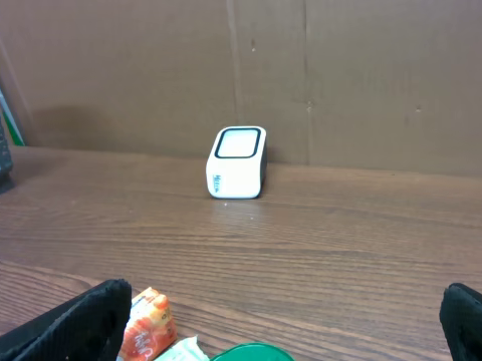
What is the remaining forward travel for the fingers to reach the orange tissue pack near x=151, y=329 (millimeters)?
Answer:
Estimated 121mm.
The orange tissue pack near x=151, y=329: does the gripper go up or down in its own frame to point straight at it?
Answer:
Shift down.
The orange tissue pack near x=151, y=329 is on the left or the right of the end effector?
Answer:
Left for the orange tissue pack near x=151, y=329.
